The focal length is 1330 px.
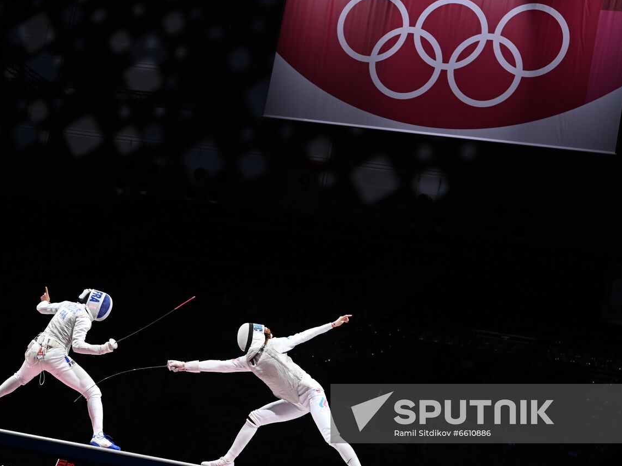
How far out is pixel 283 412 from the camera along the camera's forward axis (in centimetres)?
1190

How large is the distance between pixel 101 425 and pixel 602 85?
6.97 meters

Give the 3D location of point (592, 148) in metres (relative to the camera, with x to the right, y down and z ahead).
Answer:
(3.20, -0.96, 15.15)

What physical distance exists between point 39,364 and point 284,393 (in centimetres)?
242

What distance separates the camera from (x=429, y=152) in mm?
17204

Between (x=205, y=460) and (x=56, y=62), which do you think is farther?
(x=56, y=62)

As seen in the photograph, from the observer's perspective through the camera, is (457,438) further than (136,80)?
No

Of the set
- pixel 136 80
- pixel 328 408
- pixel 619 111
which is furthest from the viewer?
pixel 136 80

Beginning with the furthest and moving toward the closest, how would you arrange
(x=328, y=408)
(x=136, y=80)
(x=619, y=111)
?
1. (x=136, y=80)
2. (x=619, y=111)
3. (x=328, y=408)

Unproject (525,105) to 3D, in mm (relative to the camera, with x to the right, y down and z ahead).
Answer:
(2506, -1483, 15509)

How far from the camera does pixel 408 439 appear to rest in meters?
15.2

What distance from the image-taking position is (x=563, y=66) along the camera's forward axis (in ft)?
50.8

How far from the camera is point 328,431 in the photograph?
11.6 m

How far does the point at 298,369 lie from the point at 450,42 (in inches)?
222

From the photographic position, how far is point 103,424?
1594cm

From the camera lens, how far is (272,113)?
53.2 feet

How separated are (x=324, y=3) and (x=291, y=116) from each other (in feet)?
4.92

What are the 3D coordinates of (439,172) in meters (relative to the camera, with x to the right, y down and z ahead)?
(1.64, -0.77, 17.00)

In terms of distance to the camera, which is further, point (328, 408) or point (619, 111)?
point (619, 111)

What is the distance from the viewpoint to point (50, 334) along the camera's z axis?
12.6m

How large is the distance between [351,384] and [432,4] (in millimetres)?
4695

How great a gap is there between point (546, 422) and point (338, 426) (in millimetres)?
2400

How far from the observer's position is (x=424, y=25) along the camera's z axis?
16.1 meters
